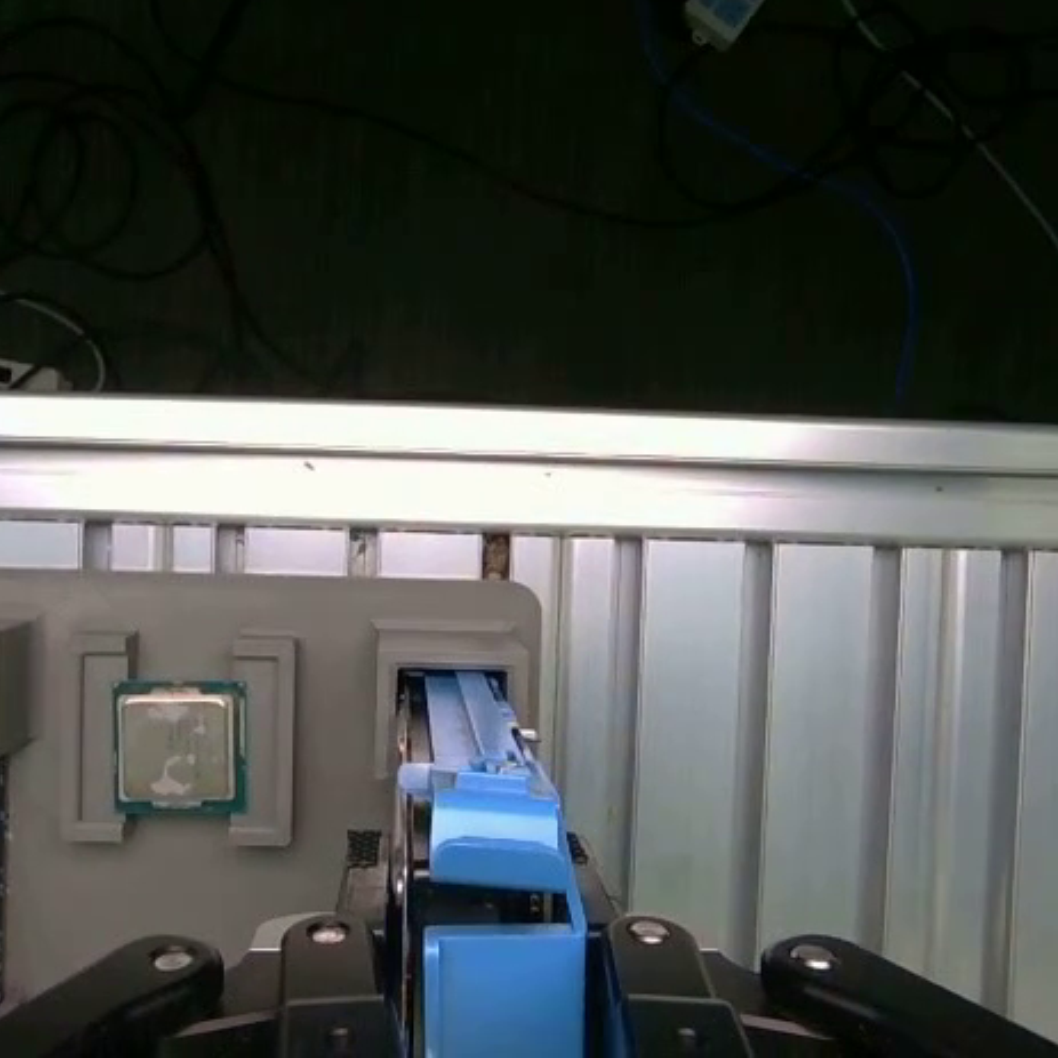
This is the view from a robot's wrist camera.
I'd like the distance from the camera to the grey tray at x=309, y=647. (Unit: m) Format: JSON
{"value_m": 0.262}
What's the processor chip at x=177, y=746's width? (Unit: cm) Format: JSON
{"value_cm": 3.6}
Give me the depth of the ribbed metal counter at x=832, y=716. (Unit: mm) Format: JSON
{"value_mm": 275}
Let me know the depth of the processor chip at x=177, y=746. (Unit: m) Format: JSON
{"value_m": 0.251}
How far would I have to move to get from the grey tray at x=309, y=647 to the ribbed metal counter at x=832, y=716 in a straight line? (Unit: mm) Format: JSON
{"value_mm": 160}
